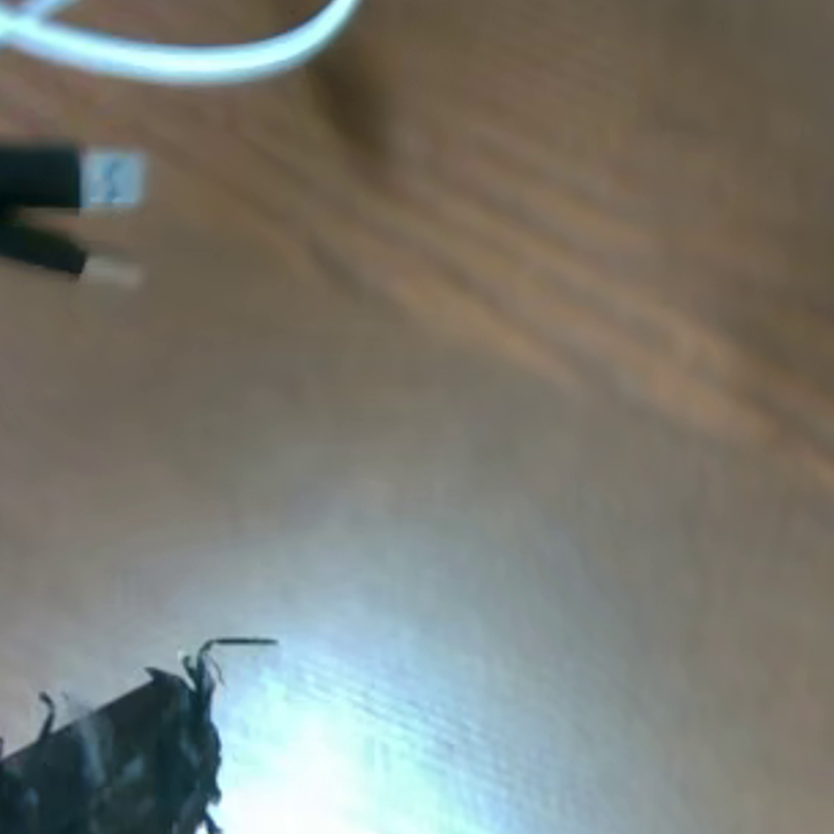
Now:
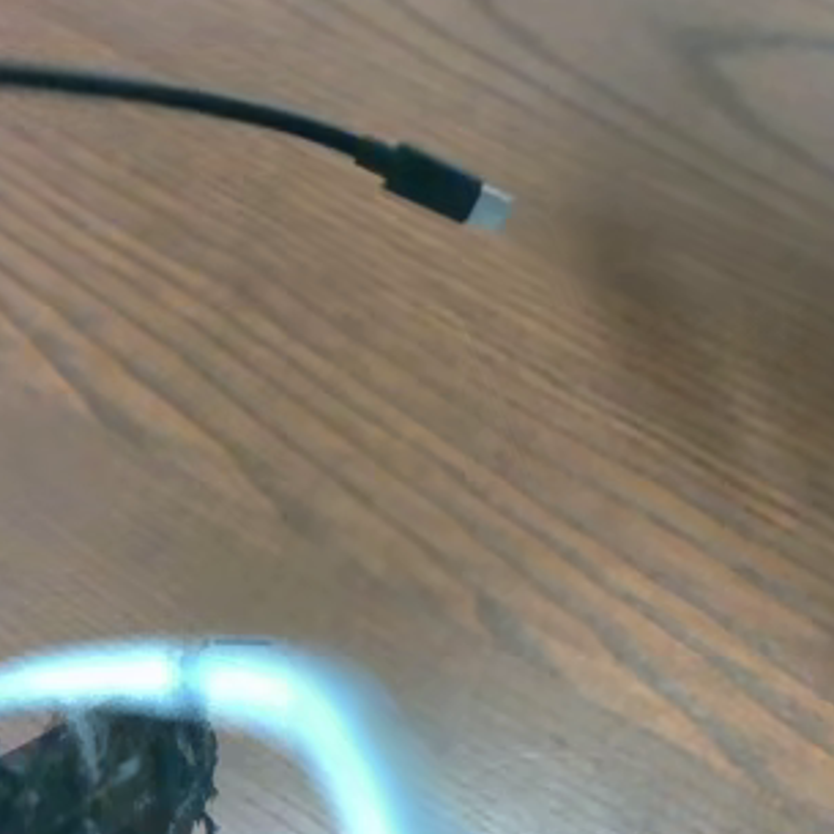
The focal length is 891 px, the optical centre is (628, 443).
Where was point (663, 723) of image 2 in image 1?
[510, 351]
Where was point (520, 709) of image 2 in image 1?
[367, 354]
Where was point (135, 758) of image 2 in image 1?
on the gripper
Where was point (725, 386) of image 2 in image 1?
[546, 8]
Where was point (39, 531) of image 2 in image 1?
out of view
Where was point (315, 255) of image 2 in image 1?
out of view
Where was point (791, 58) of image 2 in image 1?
out of view
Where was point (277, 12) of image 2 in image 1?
out of view
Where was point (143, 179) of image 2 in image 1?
out of view
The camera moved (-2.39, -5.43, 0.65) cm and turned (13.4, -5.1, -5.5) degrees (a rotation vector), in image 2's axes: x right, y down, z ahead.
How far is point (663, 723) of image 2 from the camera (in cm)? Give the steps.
Same point in image 1: (510, 351)
Lens distortion: small
With the camera's turn undone = (510, 351) rotated by (-13.4, 5.1, 5.5) degrees = (589, 553)
Disparity in y = 553 - 723 = -170 px
Pixels from centre = 553 - 443 = 110 px
Depth = (focal length * move down - pixels from centre * move ahead) / disparity = (891 * (-5.43) - 110 * 0.65) / (-170) = (-4838.13 - 71.5) / (-170) = -4909.63 / (-170) = 28.9 cm
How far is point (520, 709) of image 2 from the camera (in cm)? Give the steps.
Same point in image 1: (367, 354)
Lens distortion: small
With the camera's turn undone = (367, 354) rotated by (-13.4, 5.1, 5.5) degrees = (451, 542)
Disparity in y = 542 - 709 = -167 px
Pixels from centre = 542 - 443 = 99 px
Depth = (focal length * move down - pixels from centre * move ahead) / disparity = (891 * (-5.43) - 99 * 0.65) / (-167) = (-4838.13 - 64.35) / (-167) = -4902.48 / (-167) = 29.4 cm
